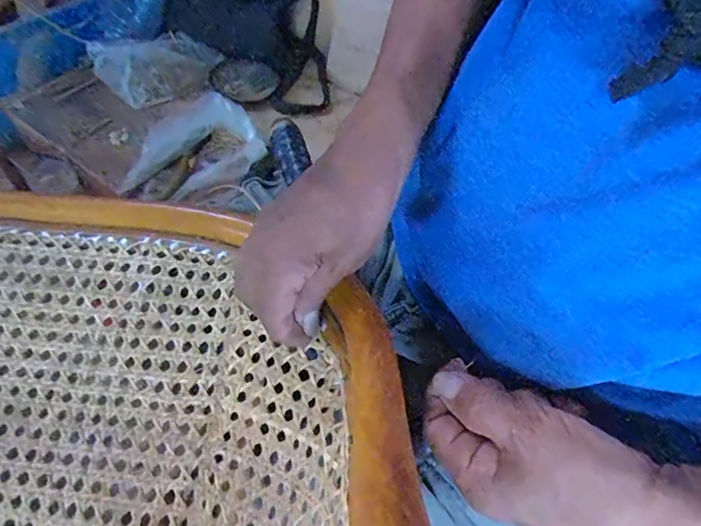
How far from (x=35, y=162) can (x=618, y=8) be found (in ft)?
2.141

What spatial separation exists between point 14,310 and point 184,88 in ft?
1.471

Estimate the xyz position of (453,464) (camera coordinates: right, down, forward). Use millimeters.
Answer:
(52, 102, 228)

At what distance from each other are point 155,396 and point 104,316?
0.075 m

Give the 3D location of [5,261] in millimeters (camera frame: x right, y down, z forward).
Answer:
(-265, -1, 347)

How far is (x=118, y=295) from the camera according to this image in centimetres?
33.2

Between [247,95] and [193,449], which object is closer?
[193,449]

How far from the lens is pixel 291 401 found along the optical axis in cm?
27.4

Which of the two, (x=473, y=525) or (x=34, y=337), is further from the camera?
(x=34, y=337)

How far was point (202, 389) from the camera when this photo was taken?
0.976 ft

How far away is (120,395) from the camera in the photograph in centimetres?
30.3

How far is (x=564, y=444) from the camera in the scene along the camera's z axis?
203 mm

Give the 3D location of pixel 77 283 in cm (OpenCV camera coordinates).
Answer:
(-20.3, 1.5, 33.6)

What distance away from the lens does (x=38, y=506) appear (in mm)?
283

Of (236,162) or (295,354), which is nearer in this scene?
(295,354)

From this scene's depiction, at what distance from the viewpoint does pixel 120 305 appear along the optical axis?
12.95 inches

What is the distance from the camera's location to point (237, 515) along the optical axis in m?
0.256

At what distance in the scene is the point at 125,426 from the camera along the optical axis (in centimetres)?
29.5

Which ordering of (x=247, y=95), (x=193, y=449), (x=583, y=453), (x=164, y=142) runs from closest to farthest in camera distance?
(x=583, y=453) < (x=193, y=449) < (x=164, y=142) < (x=247, y=95)

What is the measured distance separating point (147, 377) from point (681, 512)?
0.981 feet

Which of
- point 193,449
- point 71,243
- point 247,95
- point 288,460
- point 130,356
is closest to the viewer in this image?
point 288,460

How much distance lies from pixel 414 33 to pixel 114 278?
0.885ft

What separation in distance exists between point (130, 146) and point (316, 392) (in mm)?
517
